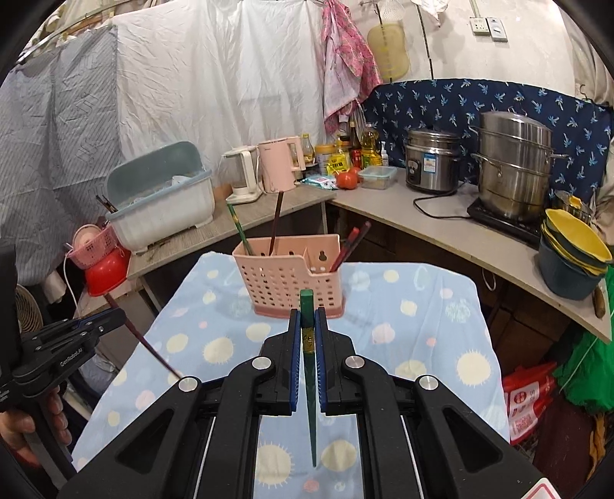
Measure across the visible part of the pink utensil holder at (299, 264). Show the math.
Physical size ≈ 14.4 cm
Edges: (286, 236), (289, 312)
Size in the image = sqrt((289 - 286)^2 + (312 - 236)^2) = 76 px
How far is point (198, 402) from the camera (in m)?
0.056
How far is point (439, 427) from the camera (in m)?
0.042
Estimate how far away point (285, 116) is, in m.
1.057
